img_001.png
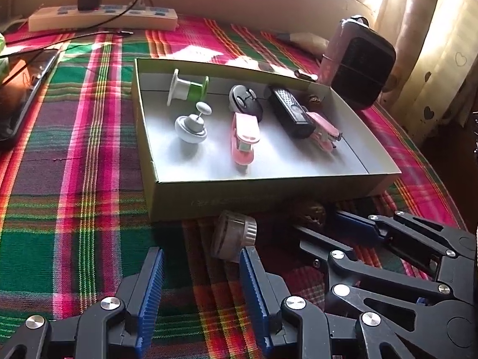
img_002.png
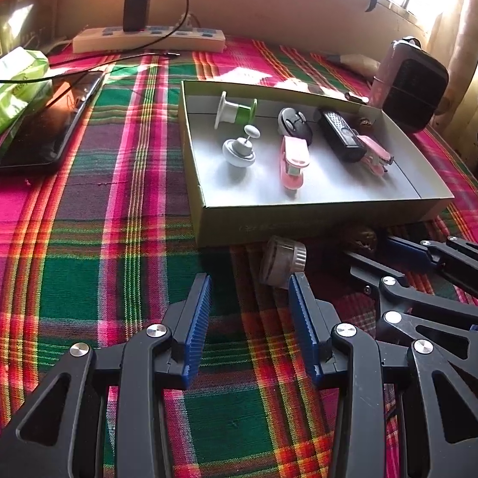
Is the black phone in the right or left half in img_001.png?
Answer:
left
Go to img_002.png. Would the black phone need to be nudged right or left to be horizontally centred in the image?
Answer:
right
